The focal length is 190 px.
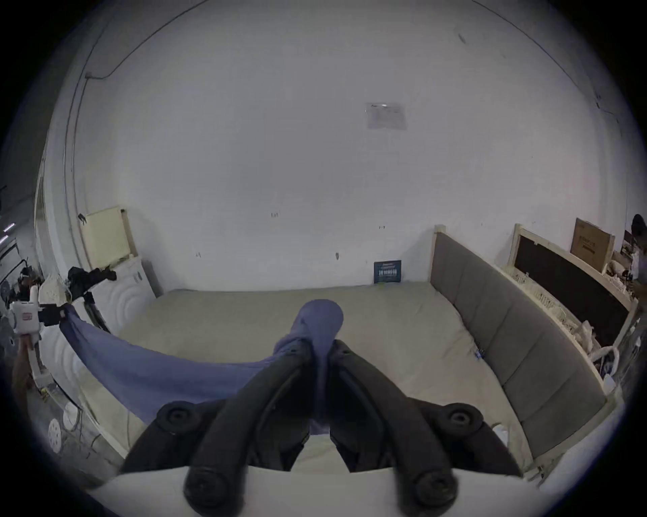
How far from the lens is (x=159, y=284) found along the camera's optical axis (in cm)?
133.6

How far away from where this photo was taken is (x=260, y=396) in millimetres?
57

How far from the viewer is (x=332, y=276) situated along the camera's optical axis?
119.0 centimetres

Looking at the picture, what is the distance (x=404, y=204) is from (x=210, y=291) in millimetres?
1421

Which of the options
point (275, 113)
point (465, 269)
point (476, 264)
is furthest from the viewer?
point (275, 113)

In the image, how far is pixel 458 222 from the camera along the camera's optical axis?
1011mm

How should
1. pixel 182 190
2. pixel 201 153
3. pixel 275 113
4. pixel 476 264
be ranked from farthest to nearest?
pixel 182 190, pixel 201 153, pixel 275 113, pixel 476 264

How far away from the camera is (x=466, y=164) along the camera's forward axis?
2.845ft

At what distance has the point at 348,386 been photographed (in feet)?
0.222

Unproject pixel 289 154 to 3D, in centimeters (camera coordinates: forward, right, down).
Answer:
(93.1, -18.3, -56.6)

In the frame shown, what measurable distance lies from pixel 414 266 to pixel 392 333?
568mm

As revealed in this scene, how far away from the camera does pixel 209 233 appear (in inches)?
44.30

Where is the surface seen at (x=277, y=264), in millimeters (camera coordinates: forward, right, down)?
(1180, -288, 35)

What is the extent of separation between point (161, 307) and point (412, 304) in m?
1.625

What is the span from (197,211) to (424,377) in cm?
148.5

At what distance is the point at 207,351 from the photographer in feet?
2.296

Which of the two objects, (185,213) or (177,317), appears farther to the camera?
(185,213)

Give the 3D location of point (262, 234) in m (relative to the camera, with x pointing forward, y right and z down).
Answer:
(1.110, -0.369, -0.148)

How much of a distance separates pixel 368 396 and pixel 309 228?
1056 millimetres

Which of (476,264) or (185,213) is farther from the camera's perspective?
(185,213)

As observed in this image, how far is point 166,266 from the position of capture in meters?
1.256

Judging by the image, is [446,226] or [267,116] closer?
[267,116]

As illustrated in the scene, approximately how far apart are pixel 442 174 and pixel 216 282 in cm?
166.7
